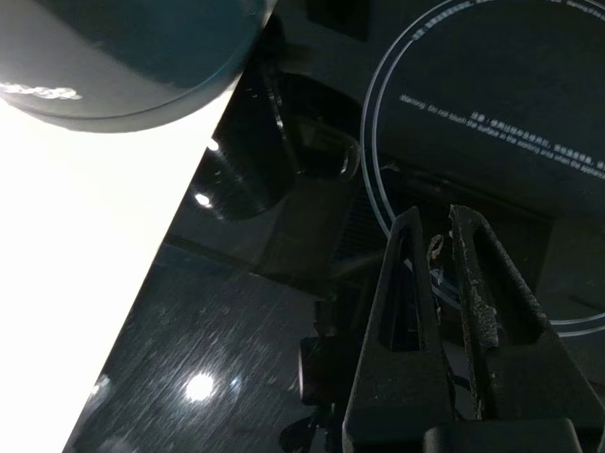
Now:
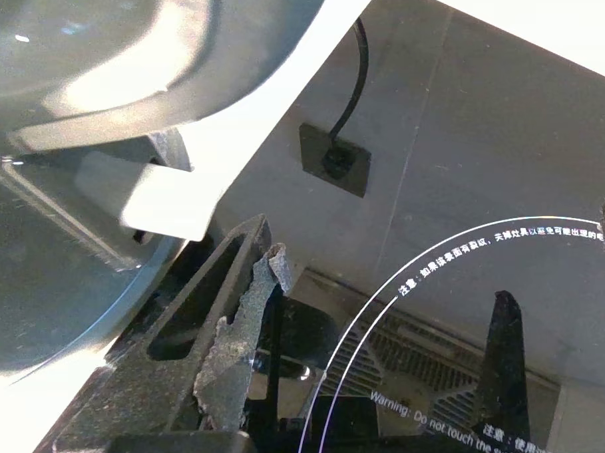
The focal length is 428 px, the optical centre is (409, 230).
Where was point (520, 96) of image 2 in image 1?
out of view
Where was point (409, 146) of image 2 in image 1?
out of view
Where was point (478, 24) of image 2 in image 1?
out of view
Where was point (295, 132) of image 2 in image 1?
out of view
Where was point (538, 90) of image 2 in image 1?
out of view
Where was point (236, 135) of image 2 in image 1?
out of view
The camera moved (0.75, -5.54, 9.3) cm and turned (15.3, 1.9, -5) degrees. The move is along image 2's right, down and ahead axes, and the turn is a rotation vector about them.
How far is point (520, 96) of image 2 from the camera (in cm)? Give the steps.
In image 1: out of view, so can't triangulate
Depth ≈ 17.8 cm
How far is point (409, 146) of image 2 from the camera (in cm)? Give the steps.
In image 1: out of view, so can't triangulate
Depth ≈ 16.2 cm
